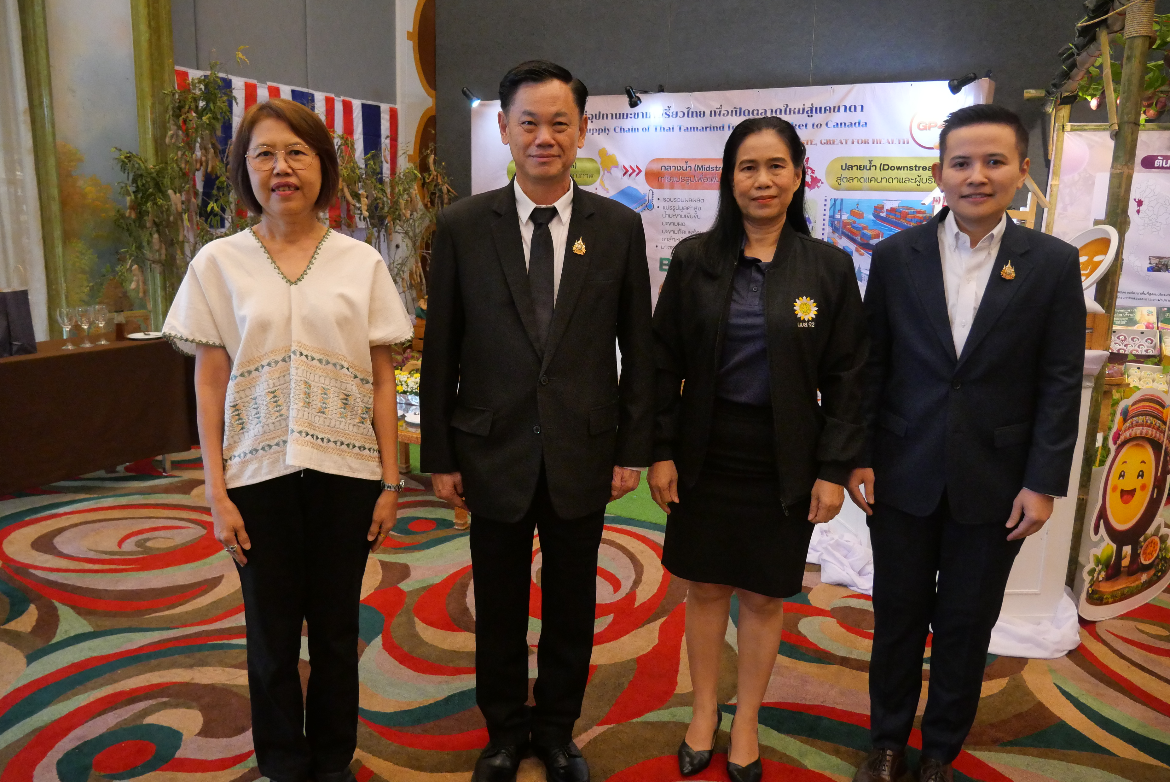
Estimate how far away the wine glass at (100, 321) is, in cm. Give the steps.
Endpoints: (101, 304), (101, 344)
Real size ≈ 21.6 cm
Size in the image = 344 − 304 = 40 px
Focal length ≈ 780 px
Distance from the camera = focal length × real size / size in the image = 780 × 21.6 / 40 = 421.2 cm
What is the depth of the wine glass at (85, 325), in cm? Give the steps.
Endpoints: (85, 306), (85, 347)
Real size ≈ 21.3 cm
Size in the image = 347 − 306 = 41 px
Distance from the camera = focal length × real size / size in the image = 780 × 21.3 / 41 = 405.2 cm
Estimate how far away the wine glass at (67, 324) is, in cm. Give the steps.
Endpoints: (66, 307), (66, 349)
Real size ≈ 20.7 cm
Size in the image = 349 − 307 = 42 px
Distance from the camera = focal length × real size / size in the image = 780 × 20.7 / 42 = 384.4 cm
